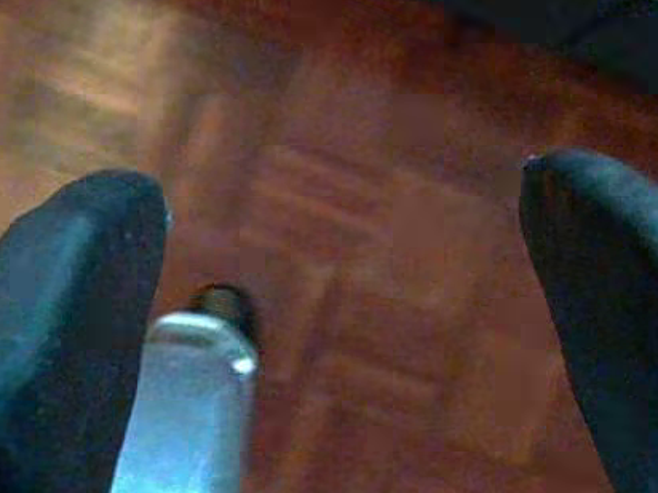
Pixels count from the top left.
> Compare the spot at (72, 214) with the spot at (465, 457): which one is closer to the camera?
The spot at (72, 214).
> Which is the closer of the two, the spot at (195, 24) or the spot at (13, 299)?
The spot at (13, 299).
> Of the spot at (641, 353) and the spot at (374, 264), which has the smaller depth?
The spot at (641, 353).
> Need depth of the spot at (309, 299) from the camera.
67.9 centimeters.
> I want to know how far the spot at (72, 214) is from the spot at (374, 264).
60.8 centimeters.
